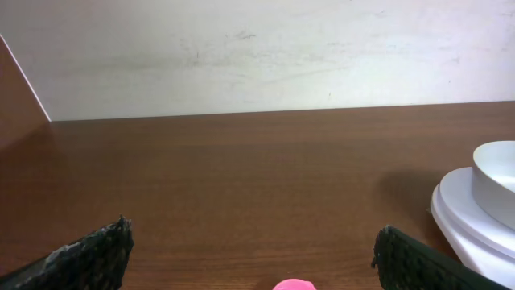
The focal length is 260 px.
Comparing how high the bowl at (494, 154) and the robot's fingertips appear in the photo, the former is higher.
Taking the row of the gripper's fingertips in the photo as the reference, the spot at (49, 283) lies below it.
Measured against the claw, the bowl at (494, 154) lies right.
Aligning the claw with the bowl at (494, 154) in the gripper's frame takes 0.269 m to the right and 0.066 m down.
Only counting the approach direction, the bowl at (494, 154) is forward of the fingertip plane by 0.189 m.
